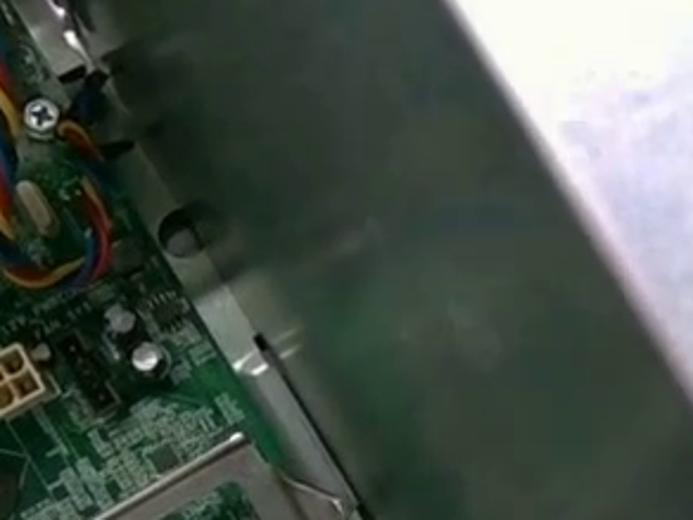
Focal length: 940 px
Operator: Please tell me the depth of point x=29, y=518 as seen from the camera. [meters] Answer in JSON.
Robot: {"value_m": 0.171}
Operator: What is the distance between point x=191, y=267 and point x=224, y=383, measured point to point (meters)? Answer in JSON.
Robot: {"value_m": 0.026}
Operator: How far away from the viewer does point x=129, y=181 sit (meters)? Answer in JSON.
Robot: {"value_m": 0.192}
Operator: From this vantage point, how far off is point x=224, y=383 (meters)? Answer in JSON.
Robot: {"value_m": 0.181}
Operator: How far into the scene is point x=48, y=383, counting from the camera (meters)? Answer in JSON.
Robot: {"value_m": 0.170}
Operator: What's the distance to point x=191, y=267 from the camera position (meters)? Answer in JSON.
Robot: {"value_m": 0.192}
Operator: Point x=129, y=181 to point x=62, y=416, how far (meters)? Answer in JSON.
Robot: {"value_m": 0.048}
